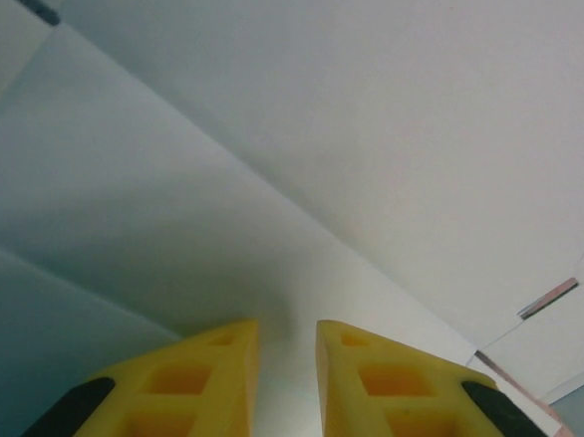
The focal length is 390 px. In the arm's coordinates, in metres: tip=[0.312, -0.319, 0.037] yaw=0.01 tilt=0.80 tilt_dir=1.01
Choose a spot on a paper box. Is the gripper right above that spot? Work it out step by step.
Paper box: pixel (312, 138)
Where the gripper would land: (278, 336)
Error right in the image ≈ -0.005 m (measured in the arm's xy plane; from this camera angle, the point appears right of the landing spot)
Error up in the image ≈ 0.044 m
Image right, in the arm's axes = (cos(yaw), sin(yaw)) = (cos(0.01), sin(0.01)) = (1.000, 0.010)
Image up, in the arm's axes = (-sin(yaw), cos(yaw)) = (-0.010, 1.000)
Move = error right × image right + error up × image up = -0.005 × (1.000, 0.010) + 0.044 × (-0.010, 1.000) = (-0.005, 0.044) m
Target = tip + move = (0.312, -0.319) + (-0.005, 0.044) = (0.307, -0.275) m
Distance to move = √((-0.005)² + 0.044²) = 0.044 m
Lined up (within 0.02 m)? 0.044 ≥ 0.02, so no
